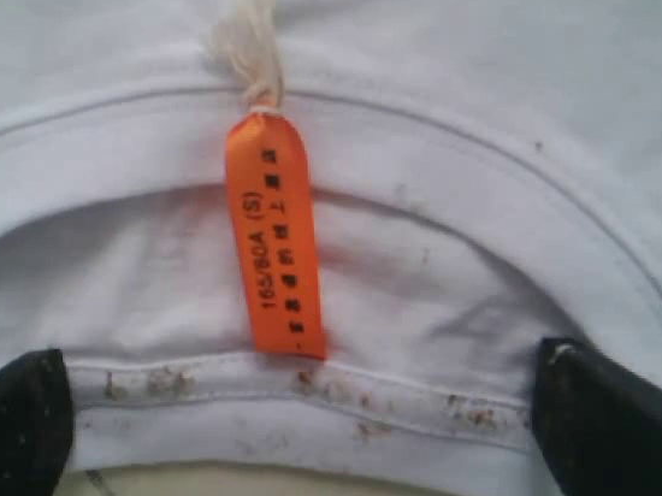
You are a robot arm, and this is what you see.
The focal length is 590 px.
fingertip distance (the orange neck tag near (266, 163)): 5 centimetres
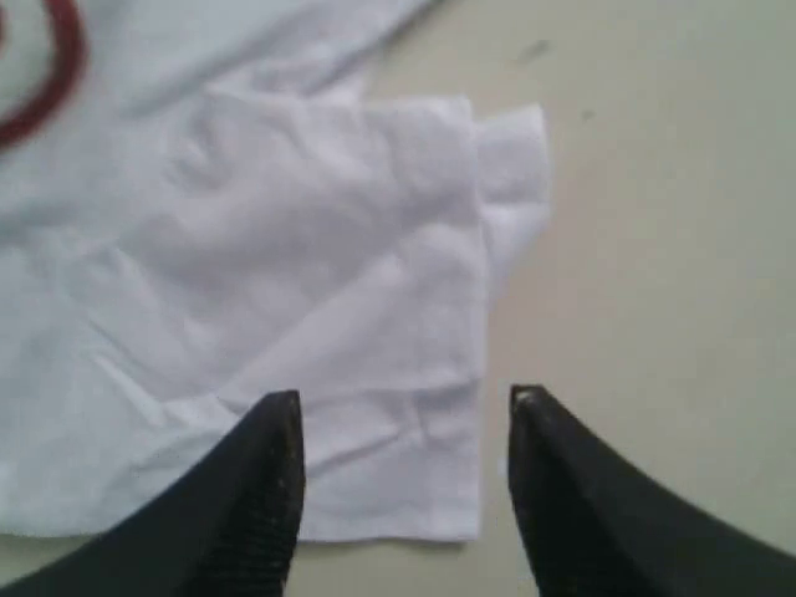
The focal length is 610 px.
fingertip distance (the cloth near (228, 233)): 14 centimetres
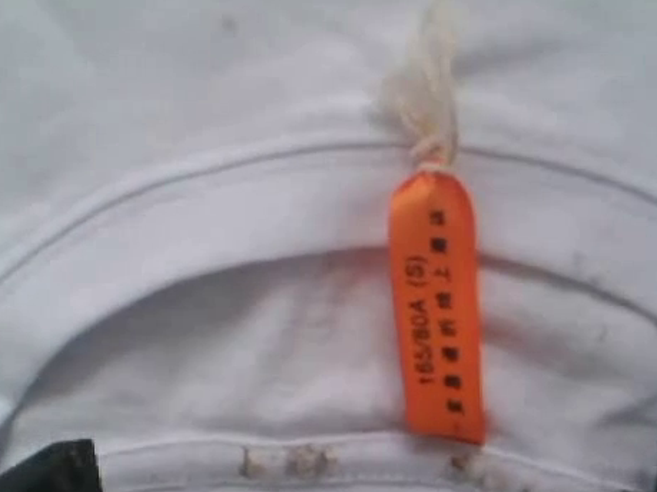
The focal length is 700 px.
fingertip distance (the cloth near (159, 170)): 7 centimetres
